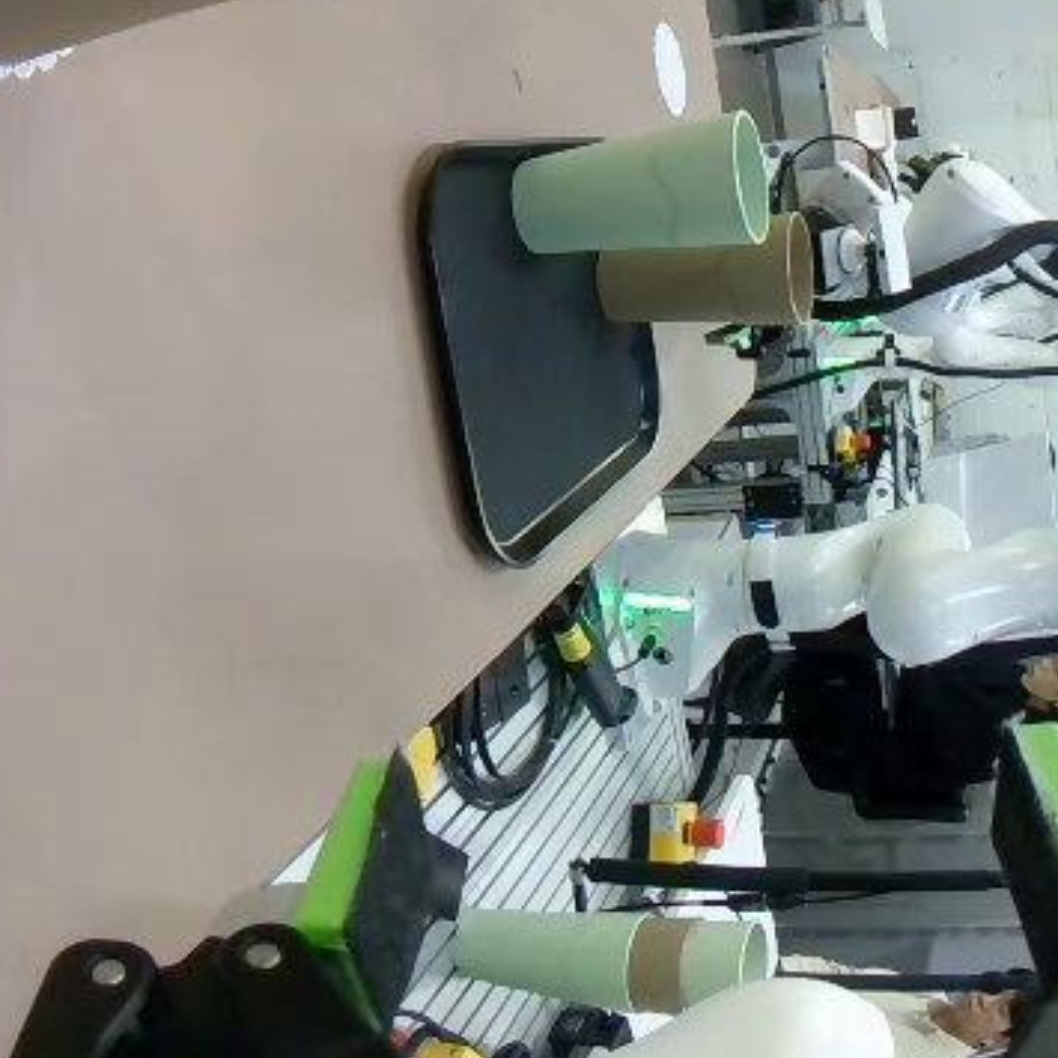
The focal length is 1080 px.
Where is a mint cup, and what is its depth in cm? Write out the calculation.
Position in the image: (686, 183)
Endpoints: (633, 138), (645, 247)
Span in the image = sqrt((645 - 633)^2 + (247 - 138)^2) = 110 px
Actual span: about 7.0 cm
Distance = focal length * actual span / span in the image = 1080 * 7.0 / 110 = 68.7 cm
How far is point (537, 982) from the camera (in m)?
0.788
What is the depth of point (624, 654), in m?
1.153
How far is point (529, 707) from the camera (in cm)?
98.7
